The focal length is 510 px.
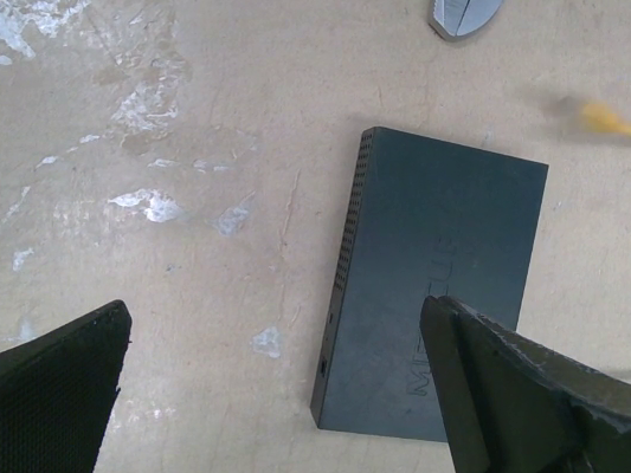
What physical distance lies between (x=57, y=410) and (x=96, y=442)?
0.03m

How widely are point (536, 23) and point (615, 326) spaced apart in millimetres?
192

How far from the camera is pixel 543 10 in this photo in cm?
29.3

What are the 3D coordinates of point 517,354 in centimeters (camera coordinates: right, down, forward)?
(4.0, 2.3, 10.0)

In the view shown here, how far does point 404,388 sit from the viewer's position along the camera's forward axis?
0.27 meters

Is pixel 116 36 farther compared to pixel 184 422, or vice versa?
pixel 184 422

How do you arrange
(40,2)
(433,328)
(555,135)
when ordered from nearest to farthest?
(433,328) → (40,2) → (555,135)

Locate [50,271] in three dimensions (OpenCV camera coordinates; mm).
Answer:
(-136, 18, 258)

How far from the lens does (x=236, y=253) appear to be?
0.899 ft

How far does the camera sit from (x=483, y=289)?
0.27m

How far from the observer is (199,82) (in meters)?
0.26

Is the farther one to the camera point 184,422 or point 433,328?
point 184,422

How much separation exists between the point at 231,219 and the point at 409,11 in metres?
0.15

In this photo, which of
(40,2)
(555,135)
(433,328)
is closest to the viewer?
(433,328)

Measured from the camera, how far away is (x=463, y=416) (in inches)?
4.69

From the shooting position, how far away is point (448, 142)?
0.864ft

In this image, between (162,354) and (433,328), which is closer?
(433,328)

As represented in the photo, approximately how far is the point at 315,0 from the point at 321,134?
0.236 ft

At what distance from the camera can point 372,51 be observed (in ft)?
0.91

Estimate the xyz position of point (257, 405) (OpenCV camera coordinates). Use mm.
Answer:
(-32, 93, 283)

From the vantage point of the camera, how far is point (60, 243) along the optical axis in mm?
258

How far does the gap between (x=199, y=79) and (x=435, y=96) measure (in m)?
0.13

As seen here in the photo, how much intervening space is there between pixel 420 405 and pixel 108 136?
0.706 feet
